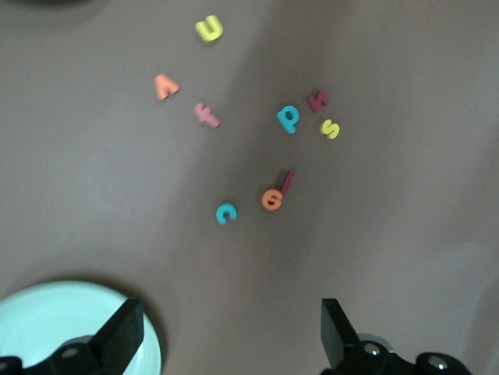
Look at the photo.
how far left right up down to get on the green plate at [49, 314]
I need it in inches.
8.5 inches to the left / 3.5 inches down
Question for the scene: gripper goes 9 inches ahead in its facing direction — is the green plate still beyond it? Write 1 for yes and 0 for no.
0
